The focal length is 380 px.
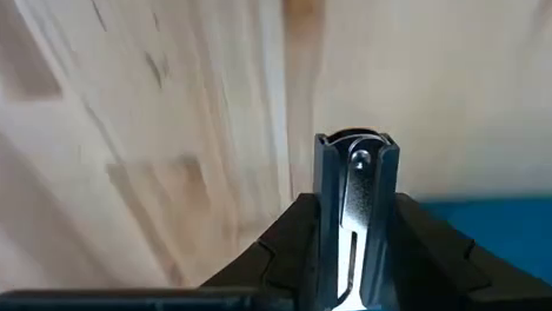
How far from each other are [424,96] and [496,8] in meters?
0.046

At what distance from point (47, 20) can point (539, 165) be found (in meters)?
0.252

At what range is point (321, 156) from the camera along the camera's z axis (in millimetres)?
95

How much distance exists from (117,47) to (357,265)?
11.4cm

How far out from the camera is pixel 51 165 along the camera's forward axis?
185 millimetres

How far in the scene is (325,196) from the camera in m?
0.095

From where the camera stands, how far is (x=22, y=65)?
0.148m

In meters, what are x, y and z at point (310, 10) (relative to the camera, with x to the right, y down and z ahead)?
(0.013, -0.053, 0.138)

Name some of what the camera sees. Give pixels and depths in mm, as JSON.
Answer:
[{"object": "silver metal staple remover", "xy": [353, 220], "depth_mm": 96}]

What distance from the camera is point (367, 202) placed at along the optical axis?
95 mm

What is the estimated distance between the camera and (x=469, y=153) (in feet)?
0.658

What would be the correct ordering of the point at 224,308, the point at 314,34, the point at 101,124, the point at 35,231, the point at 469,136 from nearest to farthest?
the point at 224,308 < the point at 314,34 < the point at 101,124 < the point at 469,136 < the point at 35,231

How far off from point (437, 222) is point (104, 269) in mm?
230

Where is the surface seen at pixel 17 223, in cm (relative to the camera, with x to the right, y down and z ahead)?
(-13.3, 3.5, 21.2)

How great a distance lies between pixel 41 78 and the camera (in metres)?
0.152

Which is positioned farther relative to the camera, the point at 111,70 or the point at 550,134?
the point at 550,134

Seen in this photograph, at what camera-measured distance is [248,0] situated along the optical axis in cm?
13.4

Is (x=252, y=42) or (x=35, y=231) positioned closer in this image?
(x=252, y=42)
